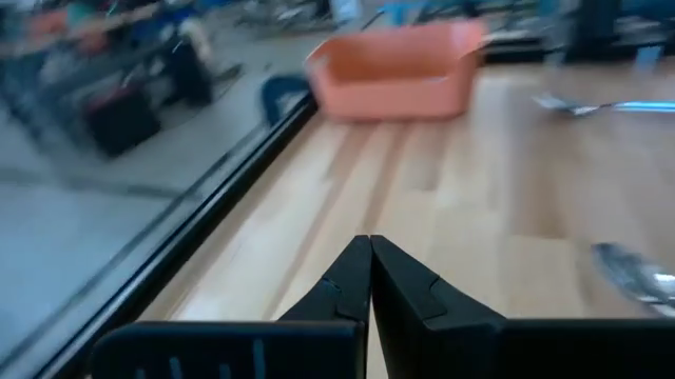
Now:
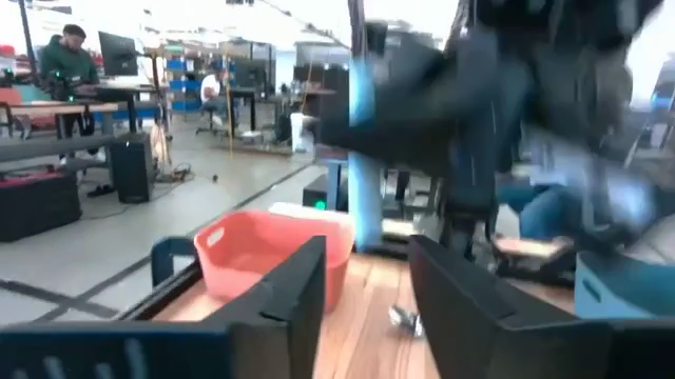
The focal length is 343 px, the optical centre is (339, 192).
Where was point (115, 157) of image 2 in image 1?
[171, 63]
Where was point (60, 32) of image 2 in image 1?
out of view
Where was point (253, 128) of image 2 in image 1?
[290, 6]
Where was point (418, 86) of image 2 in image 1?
moved
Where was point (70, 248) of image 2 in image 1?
[163, 155]
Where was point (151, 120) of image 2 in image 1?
[188, 20]
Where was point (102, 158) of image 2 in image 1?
[157, 69]
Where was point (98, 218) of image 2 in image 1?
[175, 126]
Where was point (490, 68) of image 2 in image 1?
moved
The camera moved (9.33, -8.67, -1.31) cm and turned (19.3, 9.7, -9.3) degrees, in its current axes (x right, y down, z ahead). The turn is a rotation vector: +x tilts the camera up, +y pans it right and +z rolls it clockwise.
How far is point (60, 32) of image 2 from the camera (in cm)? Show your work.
Match in image 1: out of view, so can't triangulate
Depth by eye ≈ 316.9 cm
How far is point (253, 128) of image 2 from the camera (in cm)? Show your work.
Match in image 1: (290, 6)
Lens distortion: small
Without the rotation = (290, 6) rotated by (-19.3, -9.7, 9.3) degrees = (258, 124)
Parallax in x = 258 - 253 = 5 px, too small to triangulate
Depth by eye ≈ 541.2 cm
